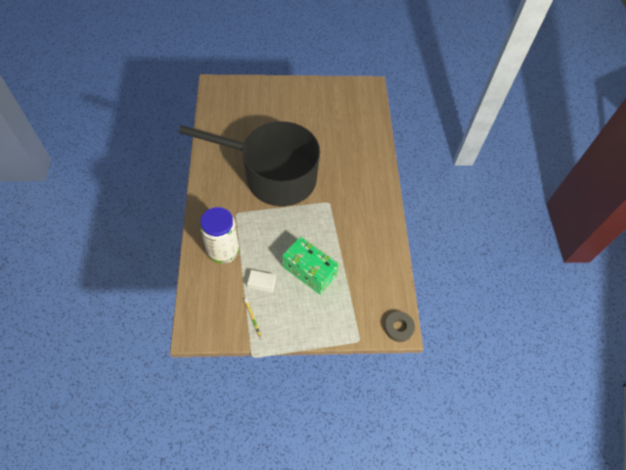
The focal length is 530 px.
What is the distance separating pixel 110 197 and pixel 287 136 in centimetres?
118.1

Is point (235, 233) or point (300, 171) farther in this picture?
point (300, 171)

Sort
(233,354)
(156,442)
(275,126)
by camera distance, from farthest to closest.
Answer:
(156,442) → (275,126) → (233,354)

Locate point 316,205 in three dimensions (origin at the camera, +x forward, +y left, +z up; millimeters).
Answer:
(1426, -9, 80)

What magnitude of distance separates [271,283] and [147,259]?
106.3 centimetres

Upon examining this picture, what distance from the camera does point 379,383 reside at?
1954mm

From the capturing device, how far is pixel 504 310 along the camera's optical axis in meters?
2.12

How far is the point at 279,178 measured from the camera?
1.46 metres

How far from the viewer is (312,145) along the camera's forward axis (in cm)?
143.0

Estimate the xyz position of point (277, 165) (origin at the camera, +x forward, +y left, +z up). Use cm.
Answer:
(148.2, 10.0, 19.2)

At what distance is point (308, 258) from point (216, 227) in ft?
0.75

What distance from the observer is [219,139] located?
136.6 cm

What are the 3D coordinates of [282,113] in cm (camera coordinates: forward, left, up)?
(158.8, 9.2, 36.4)

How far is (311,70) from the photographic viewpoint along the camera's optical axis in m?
2.77

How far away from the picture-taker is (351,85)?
1.66 metres

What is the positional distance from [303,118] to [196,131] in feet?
1.18

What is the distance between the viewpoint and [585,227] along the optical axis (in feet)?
6.82

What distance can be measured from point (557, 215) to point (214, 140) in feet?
5.28

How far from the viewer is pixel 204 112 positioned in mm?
1577

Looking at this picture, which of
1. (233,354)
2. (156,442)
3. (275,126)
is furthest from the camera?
(156,442)

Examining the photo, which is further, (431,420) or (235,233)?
(431,420)

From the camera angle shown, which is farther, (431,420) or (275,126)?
(431,420)

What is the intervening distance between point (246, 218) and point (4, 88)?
49.93 inches
